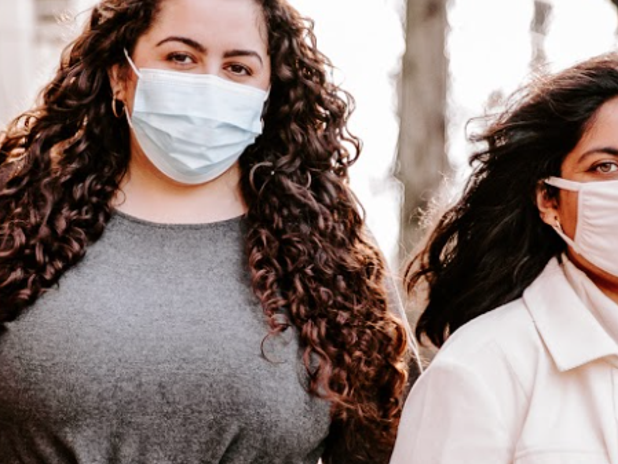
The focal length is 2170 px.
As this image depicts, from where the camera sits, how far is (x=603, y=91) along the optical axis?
396 centimetres

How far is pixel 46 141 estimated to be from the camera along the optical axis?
402 cm

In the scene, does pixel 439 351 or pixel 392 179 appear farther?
pixel 392 179

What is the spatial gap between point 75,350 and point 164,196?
397mm

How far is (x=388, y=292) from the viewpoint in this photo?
4.02m

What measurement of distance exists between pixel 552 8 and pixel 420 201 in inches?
626

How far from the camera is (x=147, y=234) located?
12.8ft

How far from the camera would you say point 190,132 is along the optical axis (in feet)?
12.7

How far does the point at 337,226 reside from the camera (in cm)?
399

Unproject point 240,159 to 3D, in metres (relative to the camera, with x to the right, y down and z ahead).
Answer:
(-0.13, -0.14, 4.04)

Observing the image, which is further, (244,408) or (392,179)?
(392,179)

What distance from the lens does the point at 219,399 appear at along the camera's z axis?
12.1ft

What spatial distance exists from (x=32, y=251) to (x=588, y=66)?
1.08 meters

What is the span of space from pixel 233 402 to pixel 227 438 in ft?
0.20

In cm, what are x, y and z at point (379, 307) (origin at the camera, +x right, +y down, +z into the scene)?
(13, 14, 395)

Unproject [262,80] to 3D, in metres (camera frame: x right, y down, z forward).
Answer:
(-0.09, -0.28, 3.96)

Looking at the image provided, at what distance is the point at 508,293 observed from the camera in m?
3.98

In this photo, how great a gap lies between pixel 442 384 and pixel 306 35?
766 millimetres

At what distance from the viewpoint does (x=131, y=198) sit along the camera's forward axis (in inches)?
156

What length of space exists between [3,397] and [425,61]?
21429mm
